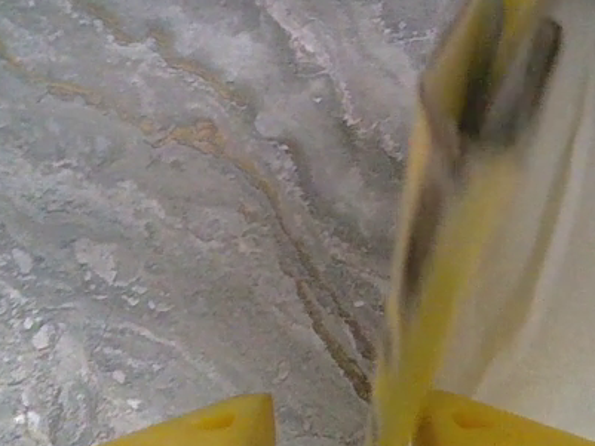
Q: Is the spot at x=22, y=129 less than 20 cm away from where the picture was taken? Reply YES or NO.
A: YES
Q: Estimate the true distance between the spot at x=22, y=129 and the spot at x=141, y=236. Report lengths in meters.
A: 0.033
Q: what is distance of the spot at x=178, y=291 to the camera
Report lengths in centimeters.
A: 12.7
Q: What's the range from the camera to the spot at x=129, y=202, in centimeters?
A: 12.5
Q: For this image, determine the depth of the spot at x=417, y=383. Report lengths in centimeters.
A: 12.6
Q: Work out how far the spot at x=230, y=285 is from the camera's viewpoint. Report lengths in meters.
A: 0.127
